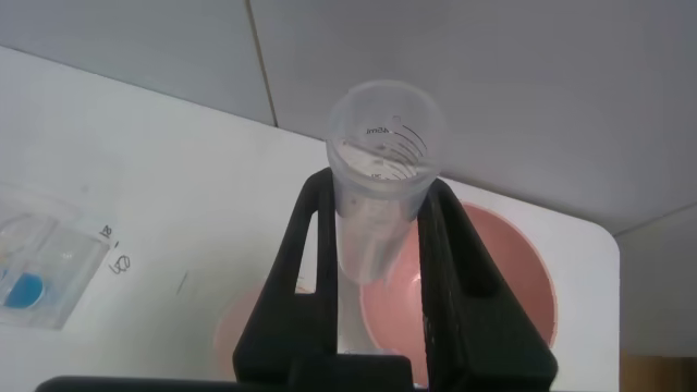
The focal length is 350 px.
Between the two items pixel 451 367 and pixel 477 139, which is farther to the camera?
pixel 477 139

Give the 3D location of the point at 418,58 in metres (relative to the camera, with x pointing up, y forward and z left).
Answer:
(0.103, 0.256, -0.053)

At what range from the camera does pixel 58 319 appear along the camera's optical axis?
313mm

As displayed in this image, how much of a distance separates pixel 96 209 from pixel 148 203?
52mm

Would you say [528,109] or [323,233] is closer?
[323,233]

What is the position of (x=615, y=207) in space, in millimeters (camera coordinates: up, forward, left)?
(-8, 345, -266)

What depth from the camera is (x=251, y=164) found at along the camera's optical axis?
38.6 cm

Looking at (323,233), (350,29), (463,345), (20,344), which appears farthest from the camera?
(20,344)

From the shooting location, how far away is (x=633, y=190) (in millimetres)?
314

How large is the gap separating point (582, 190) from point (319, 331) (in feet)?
1.16

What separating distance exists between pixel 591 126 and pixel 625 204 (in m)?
0.12

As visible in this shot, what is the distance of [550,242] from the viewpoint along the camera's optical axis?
0.36m

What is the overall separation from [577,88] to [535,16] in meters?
0.07

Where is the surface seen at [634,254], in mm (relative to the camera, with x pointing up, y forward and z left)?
(-64, 409, -338)

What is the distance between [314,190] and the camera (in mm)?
115

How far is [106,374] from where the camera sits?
0.30 metres

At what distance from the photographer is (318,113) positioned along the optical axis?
1.176ft

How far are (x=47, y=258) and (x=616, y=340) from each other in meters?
0.52

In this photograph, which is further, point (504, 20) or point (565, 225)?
point (565, 225)

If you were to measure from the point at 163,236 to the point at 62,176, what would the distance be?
136 millimetres

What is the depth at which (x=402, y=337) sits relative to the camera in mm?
309

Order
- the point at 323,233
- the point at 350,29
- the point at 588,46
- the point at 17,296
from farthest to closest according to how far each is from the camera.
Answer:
the point at 17,296
the point at 350,29
the point at 588,46
the point at 323,233

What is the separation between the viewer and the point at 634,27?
0.19 m
